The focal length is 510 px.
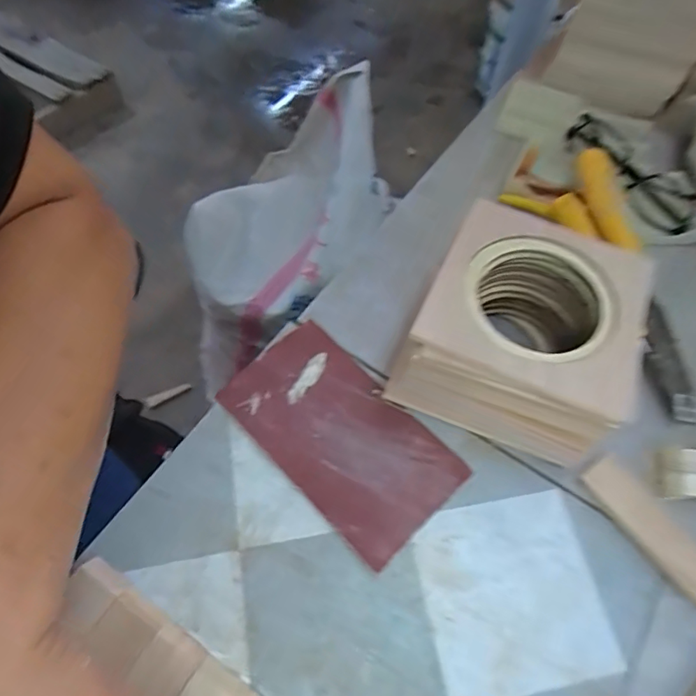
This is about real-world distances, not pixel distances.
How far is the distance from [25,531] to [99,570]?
123mm

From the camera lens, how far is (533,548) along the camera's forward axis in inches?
12.63

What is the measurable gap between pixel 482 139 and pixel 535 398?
1.017ft

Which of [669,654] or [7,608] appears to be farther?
[669,654]

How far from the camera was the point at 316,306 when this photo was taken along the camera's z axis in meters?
0.399

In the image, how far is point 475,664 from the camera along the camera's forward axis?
28.8 cm

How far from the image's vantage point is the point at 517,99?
484 millimetres

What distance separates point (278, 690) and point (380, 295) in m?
0.265

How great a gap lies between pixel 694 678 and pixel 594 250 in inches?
10.09

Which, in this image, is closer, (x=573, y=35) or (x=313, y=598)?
(x=313, y=598)

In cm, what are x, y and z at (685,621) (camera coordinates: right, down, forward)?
(20.1, 16.3, 30.4)

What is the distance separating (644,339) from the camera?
36.6 centimetres

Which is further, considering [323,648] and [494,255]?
[494,255]

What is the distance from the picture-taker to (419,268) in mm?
408

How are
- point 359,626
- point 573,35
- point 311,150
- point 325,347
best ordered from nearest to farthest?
point 359,626 → point 325,347 → point 573,35 → point 311,150

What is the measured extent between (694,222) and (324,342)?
0.329 m

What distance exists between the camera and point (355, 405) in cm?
35.8

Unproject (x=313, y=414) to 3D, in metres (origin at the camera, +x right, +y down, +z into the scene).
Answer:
(-0.024, 0.046, 0.351)

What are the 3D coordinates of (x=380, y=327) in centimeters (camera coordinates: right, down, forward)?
(2.4, -1.5, 38.1)

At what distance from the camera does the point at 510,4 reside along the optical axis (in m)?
1.308

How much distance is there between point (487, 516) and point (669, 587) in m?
0.116

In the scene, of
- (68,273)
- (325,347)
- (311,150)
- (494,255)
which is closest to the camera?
(68,273)

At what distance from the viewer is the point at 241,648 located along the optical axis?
0.939 ft
